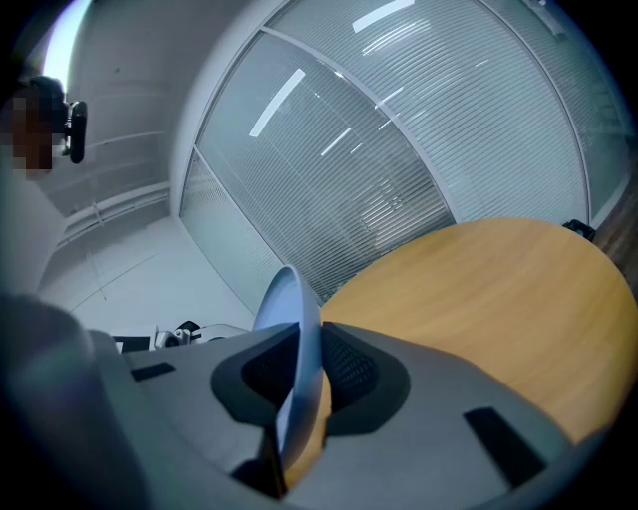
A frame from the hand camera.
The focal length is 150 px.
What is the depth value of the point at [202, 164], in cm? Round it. 104 cm.
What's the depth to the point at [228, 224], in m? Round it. 1.21 m.
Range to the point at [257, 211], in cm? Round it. 104 cm.
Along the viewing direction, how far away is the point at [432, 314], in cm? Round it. 30 cm.
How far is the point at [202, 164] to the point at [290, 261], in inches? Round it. 46 in.
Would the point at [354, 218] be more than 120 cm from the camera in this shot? No.
